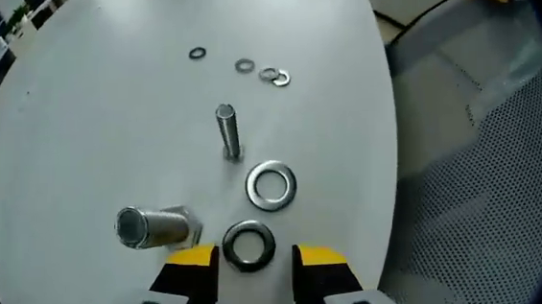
**Question:** Can you estimate how wide the larger silver washer located at (278, 167) actually is? Use a full sentence.
**Answer:** A grasp on the larger silver washer located at (278, 167) requires a jaw opening of about 1.4 inches.

**Question:** What's the depth of the larger silver washer located at (278, 167) in this frame? Use a full sentence.
**Answer:** The estimated depth of the larger silver washer located at (278, 167) from the camera is 5.9 inches.

